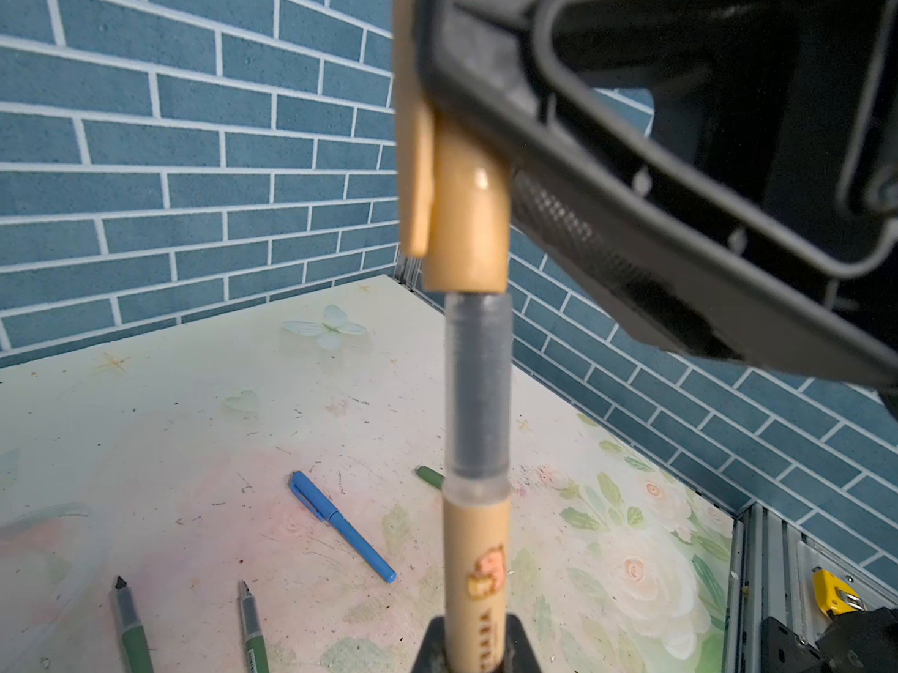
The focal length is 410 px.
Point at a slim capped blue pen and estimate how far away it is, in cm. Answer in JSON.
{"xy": [341, 526], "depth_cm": 37.9}
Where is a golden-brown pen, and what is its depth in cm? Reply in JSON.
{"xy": [475, 566], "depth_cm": 7.0}
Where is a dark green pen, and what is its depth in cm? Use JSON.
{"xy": [138, 648], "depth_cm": 26.9}
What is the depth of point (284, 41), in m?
0.430
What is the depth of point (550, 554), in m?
0.437
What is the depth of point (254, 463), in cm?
40.1
